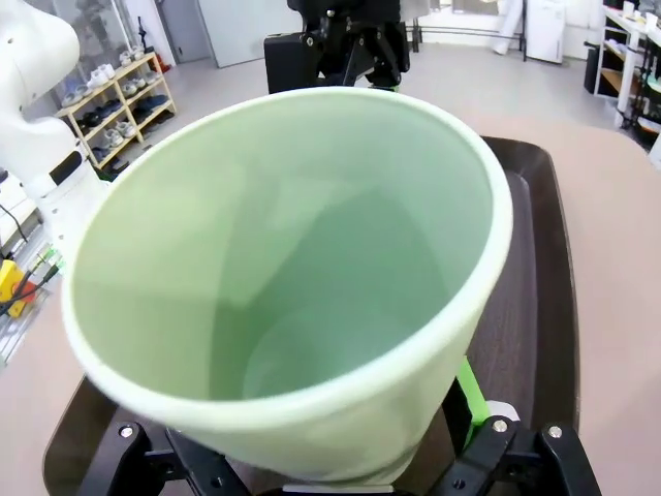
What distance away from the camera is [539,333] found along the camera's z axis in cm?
19.5

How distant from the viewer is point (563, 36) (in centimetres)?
254.2

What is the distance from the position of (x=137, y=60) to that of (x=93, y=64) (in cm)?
39.8

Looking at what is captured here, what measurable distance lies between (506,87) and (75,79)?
3308 millimetres

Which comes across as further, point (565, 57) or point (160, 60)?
point (160, 60)

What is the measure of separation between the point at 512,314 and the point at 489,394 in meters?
0.056

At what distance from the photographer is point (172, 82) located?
373.6 cm

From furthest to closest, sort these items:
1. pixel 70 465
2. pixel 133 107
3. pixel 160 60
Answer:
1. pixel 160 60
2. pixel 133 107
3. pixel 70 465

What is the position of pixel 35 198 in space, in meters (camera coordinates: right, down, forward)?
(-0.437, -0.084, 0.417)

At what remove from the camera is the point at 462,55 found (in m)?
2.826

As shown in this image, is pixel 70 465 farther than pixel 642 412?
Yes

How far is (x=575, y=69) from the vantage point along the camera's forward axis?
2504 mm

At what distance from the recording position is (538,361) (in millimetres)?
184

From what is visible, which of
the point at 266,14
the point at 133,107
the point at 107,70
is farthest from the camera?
the point at 266,14

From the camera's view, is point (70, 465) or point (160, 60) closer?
point (70, 465)

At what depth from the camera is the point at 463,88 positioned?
92.20 inches

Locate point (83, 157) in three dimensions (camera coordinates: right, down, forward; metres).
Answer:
(-0.375, -0.148, 0.456)

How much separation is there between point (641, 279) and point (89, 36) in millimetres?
3520

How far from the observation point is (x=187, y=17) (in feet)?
11.899

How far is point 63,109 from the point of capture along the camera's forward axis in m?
2.096

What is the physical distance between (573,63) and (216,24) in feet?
11.613

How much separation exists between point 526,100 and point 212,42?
10.392 ft

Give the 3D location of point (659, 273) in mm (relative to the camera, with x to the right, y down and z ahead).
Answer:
(244, 12, 206)
